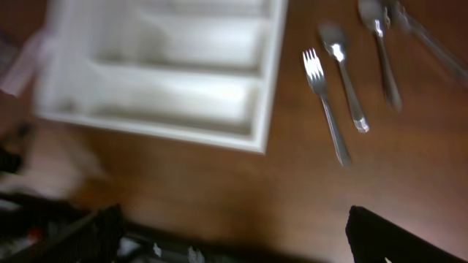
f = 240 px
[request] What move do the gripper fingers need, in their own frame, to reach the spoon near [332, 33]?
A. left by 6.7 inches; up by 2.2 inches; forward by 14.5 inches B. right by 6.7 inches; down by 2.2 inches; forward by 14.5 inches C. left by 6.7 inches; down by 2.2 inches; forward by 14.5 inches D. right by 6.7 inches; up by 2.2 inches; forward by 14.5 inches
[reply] D
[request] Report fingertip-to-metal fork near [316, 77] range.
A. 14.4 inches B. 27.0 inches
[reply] A
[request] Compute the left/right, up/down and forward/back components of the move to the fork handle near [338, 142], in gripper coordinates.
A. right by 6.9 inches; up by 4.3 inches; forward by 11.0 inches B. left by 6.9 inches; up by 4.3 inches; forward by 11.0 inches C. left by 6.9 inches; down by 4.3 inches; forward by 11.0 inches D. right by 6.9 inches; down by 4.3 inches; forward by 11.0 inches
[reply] D
